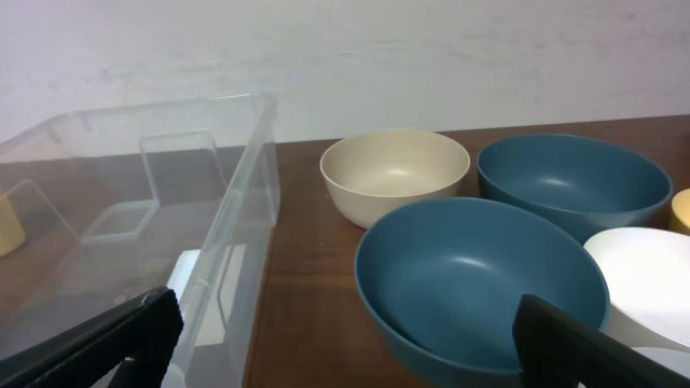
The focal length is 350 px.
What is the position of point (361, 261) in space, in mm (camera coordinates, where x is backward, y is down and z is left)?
(-275, 54, -16)

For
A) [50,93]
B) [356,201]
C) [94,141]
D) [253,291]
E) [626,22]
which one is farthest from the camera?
[50,93]

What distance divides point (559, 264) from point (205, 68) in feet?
1.763

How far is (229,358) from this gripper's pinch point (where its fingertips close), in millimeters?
172

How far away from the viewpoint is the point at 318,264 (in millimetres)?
355

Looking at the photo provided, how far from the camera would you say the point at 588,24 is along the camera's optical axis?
0.501 meters

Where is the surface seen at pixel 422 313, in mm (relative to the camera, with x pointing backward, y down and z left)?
(-293, 101, -67)

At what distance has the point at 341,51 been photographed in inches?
20.93

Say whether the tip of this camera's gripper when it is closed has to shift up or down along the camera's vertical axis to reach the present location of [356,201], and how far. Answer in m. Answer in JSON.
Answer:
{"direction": "up", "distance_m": 0.027}

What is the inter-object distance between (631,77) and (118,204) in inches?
30.60

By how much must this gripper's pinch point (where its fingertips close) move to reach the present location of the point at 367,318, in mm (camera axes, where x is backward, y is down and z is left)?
(-200, 71, -21)

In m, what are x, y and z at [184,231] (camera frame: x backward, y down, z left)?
(-0.410, 0.045, 0.185)

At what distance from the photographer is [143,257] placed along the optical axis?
0.377m

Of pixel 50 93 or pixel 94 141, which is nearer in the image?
pixel 94 141

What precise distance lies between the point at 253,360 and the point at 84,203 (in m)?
0.301

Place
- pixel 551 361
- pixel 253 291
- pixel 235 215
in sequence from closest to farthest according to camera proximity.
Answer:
pixel 551 361, pixel 235 215, pixel 253 291

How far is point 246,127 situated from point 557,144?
1.208ft

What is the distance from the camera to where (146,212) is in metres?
0.446

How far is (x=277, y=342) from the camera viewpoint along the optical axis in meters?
0.281

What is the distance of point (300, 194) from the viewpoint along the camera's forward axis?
1.551 ft

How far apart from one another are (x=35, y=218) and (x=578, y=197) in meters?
0.586

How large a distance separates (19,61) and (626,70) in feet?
3.104

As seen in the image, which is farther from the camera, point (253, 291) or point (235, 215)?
point (253, 291)

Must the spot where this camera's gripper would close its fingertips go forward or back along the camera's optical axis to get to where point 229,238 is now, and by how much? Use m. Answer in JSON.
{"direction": "forward", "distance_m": 0.104}

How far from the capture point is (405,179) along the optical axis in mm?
469

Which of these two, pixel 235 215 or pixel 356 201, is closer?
pixel 235 215

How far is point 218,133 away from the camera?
0.414 metres
